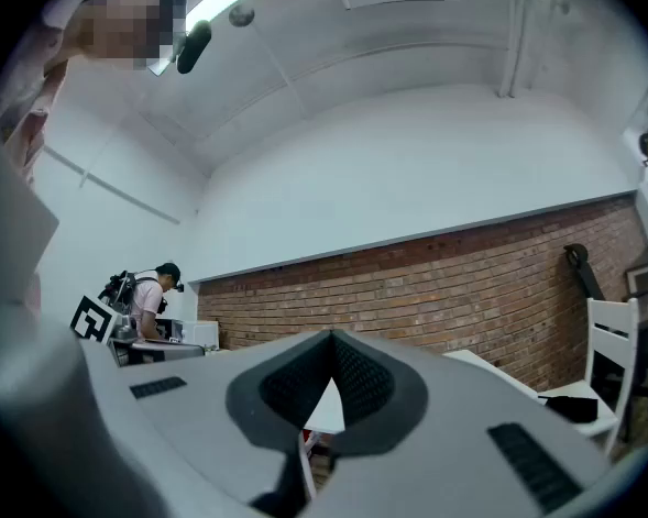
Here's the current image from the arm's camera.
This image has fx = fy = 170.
Question: Which is at less depth: point x=227, y=231 or point x=337, y=187?
Answer: Point x=337, y=187

Question: point x=306, y=224 further from lens than point x=292, y=153
Answer: No

Question: Between point x=476, y=184 and point x=232, y=279, how much farther out is the latter, in centimetres?
Answer: 78cm

Question: I'm wondering how far point x=292, y=153 is from point x=476, y=184. Measure in centimetres.
Answer: 158cm

Question: How far do you reckon point x=337, y=187 is from point x=232, y=279, in centimetres?
Answer: 127cm

